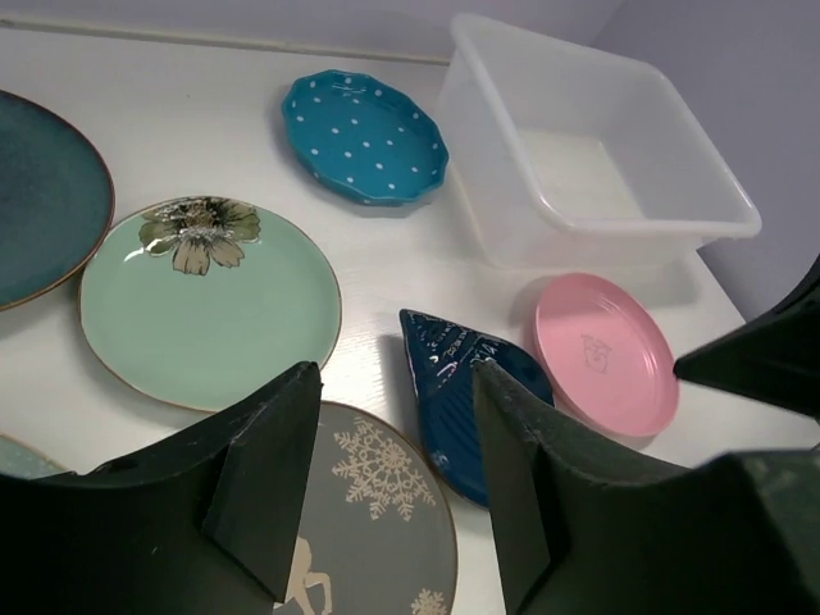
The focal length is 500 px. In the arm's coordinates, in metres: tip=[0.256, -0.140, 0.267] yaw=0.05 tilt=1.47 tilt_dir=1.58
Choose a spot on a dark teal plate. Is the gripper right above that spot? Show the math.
Dark teal plate: pixel (55, 180)
Where the gripper would land: (260, 522)
Error right in the image ~ -0.199 m
Error up in the image ~ 0.236 m
Image right, in the arm's axes = (cos(yaw), sin(yaw)) = (cos(0.05), sin(0.05)) = (0.999, 0.050)
Image up, in the arm's axes = (-sin(yaw), cos(yaw)) = (-0.050, 0.999)
Move = error right * image right + error up * image up = -0.199 * (0.999, 0.050) + 0.236 * (-0.050, 0.999) = (-0.211, 0.226) m
New position = tip + move = (0.256, -0.140) + (-0.211, 0.226) = (0.045, 0.086) m
Length of the move = sqrt((-0.211)**2 + 0.226**2) = 0.309 m
Lined up (within 0.02 m)? 0.309 >= 0.02, so no
